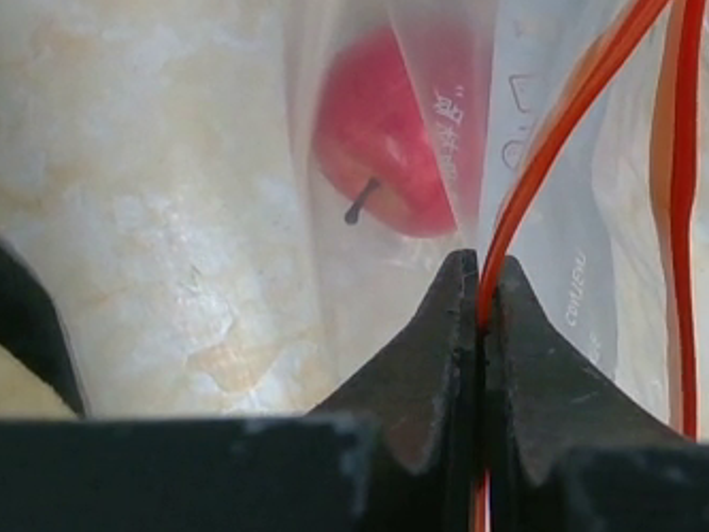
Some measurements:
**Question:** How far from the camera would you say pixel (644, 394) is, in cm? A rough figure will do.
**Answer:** 37 cm

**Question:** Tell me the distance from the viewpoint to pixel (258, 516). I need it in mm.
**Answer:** 34 mm

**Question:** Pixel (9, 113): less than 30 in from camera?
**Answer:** yes

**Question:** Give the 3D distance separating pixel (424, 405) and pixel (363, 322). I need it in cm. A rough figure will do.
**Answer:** 29 cm

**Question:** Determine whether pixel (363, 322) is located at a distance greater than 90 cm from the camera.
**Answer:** no

